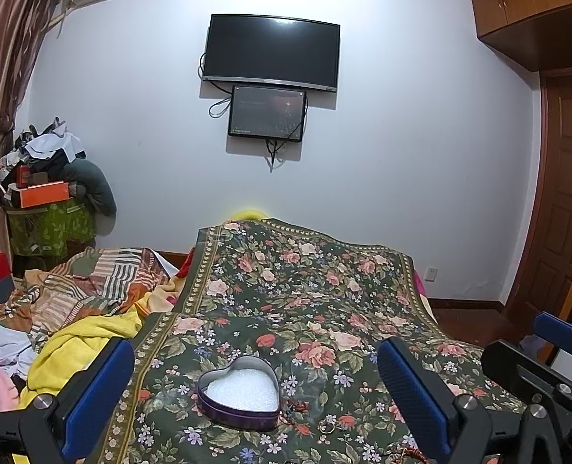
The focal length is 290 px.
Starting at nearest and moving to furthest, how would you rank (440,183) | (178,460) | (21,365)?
(178,460) → (21,365) → (440,183)

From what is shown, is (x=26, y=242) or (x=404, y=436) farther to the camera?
(x=26, y=242)

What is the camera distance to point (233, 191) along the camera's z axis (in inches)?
64.59

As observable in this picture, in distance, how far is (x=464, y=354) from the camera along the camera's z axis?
1.329ft

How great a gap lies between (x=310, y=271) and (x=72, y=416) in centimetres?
79.8

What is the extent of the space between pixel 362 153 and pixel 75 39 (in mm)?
2070

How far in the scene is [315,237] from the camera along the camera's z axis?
1014mm

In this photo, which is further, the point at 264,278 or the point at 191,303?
the point at 264,278

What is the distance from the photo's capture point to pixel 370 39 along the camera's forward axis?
1.446 m

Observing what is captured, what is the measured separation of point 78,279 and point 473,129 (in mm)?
2355

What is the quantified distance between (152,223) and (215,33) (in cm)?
120.2

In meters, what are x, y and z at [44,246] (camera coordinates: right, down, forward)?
(-1.277, 0.048, 1.162)

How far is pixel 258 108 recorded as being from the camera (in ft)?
4.756

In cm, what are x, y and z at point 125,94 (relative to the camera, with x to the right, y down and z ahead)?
(-93.4, -85.9, 142.8)

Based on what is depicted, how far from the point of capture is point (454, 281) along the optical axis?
1.901m

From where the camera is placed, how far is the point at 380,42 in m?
1.454

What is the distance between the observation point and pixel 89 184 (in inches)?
53.22

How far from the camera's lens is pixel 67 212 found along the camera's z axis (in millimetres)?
1252

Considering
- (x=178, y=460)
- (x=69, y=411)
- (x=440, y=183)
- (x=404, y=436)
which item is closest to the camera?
(x=69, y=411)

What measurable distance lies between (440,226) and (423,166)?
1.387 ft

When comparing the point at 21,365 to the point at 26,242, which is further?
the point at 26,242

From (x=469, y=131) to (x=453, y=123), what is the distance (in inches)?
5.95

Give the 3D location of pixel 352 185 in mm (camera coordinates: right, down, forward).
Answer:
(393, -277, 1669)
